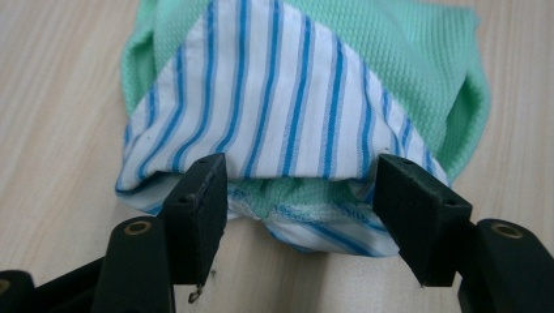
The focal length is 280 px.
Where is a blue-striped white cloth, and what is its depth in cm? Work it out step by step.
Location: (265, 94)
Opposite edges: (149, 91), (435, 161)
Size in pixels = sqrt((435 - 149)^2 + (161 - 91)^2) = 294 px
Physical size ≈ 11.8 cm
Distance = focal length * physical size / size in pixels = 280 * 11.8 / 294 = 11.2 cm
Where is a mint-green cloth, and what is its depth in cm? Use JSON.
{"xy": [410, 37], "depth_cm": 13.3}
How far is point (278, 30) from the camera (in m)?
0.11
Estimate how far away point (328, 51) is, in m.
0.11
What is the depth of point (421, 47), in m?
0.13
